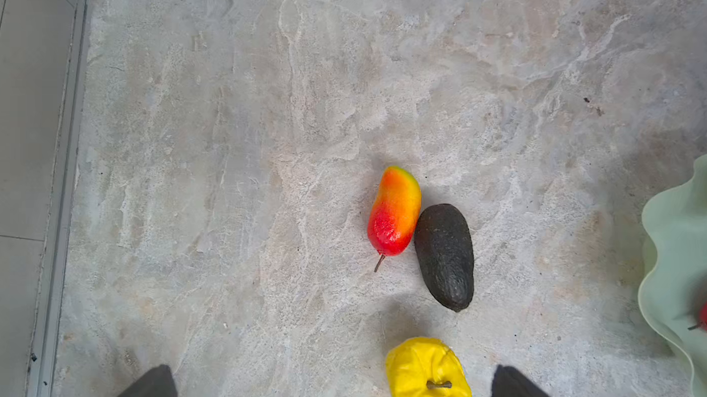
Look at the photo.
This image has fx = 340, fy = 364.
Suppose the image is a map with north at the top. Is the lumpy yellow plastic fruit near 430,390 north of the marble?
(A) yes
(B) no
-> B
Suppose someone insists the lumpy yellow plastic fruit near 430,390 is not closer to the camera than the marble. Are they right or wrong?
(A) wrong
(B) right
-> A
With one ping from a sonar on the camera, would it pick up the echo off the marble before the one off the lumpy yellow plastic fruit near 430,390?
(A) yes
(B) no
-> B
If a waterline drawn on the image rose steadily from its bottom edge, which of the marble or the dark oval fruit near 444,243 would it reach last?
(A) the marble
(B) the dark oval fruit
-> A
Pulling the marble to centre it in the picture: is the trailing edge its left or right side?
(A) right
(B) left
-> A
